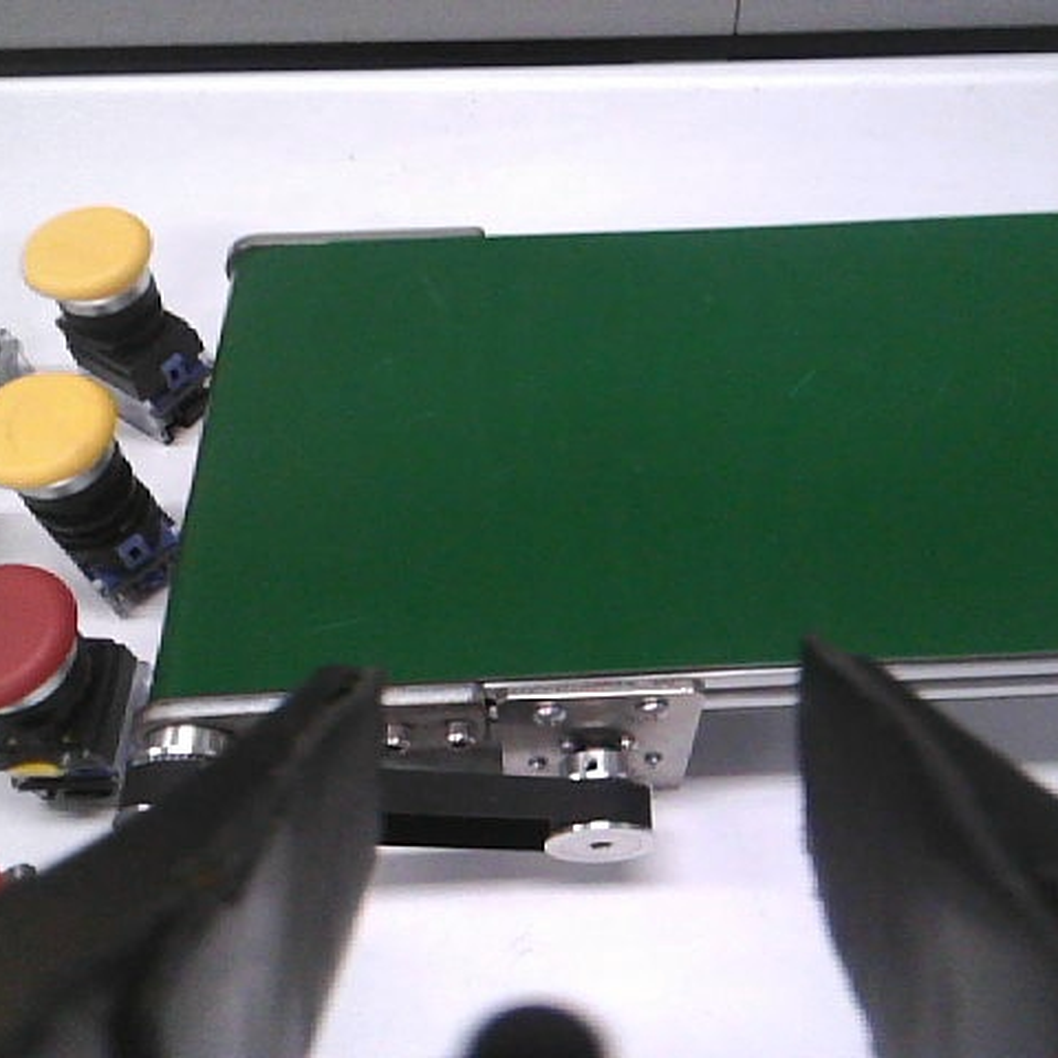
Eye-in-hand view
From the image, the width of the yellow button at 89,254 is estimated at 4 cm.
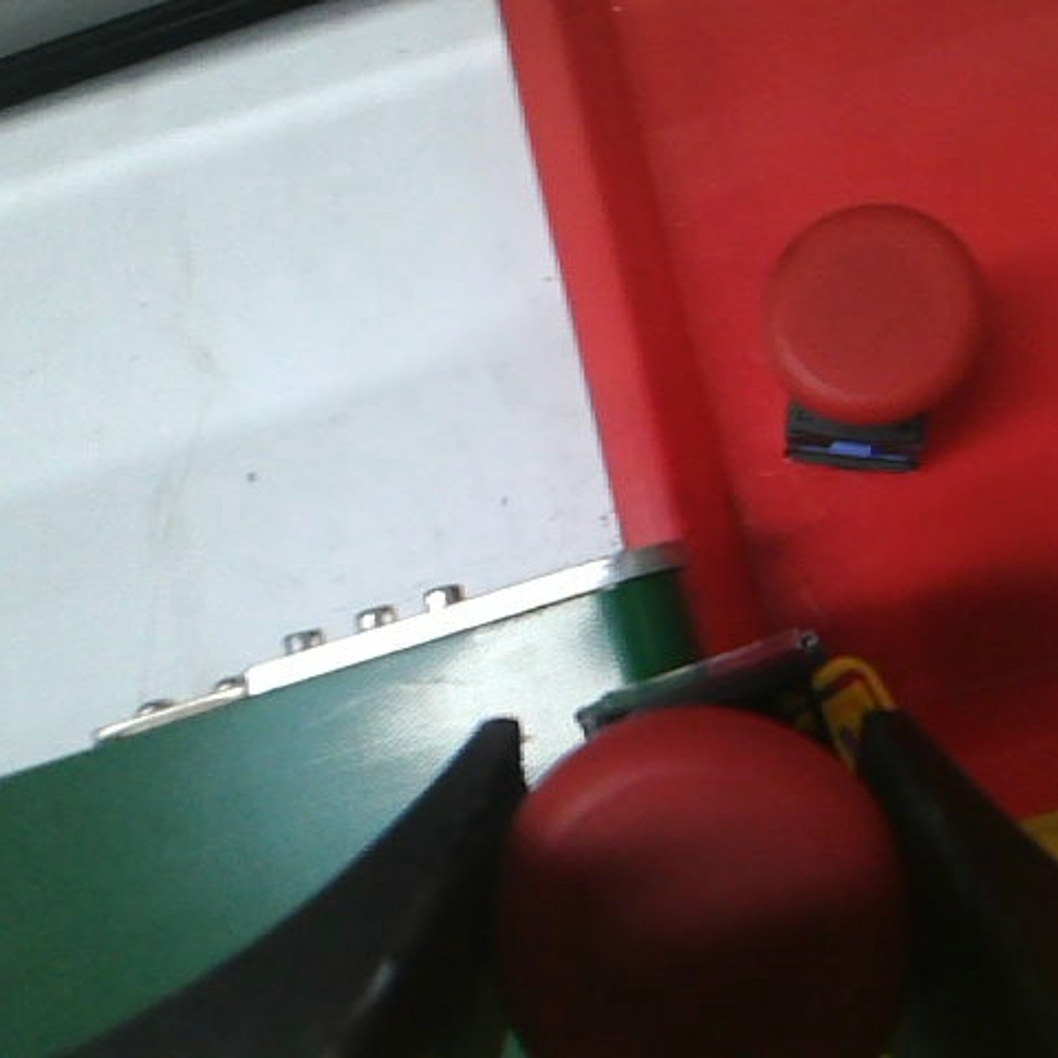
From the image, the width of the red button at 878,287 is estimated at 4 cm.
